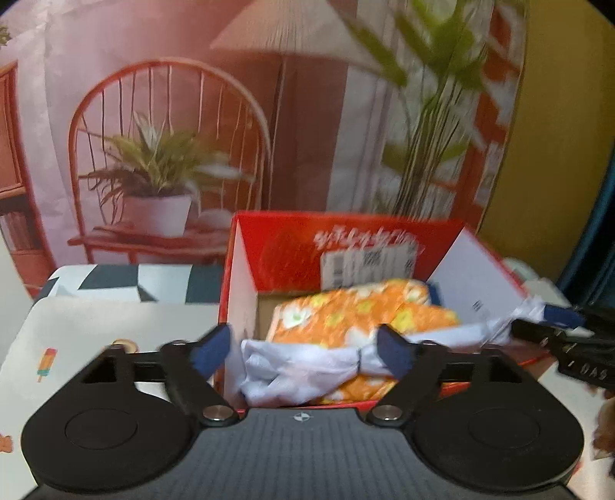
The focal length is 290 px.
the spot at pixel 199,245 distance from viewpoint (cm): 54.8
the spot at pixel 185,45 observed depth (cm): 32.9
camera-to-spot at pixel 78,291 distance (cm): 34.3
